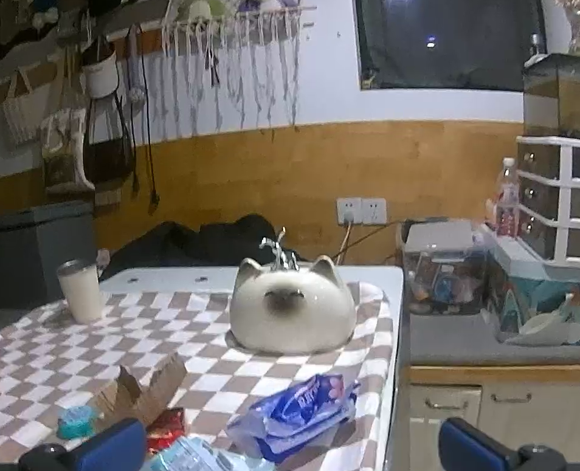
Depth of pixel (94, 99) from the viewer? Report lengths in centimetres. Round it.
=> 171cm
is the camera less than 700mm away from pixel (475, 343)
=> nope
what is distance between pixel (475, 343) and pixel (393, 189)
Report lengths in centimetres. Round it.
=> 66cm
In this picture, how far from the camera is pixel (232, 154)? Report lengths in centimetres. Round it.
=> 165cm
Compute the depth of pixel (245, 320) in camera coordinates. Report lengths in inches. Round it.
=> 24in
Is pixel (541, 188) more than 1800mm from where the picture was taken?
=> nope
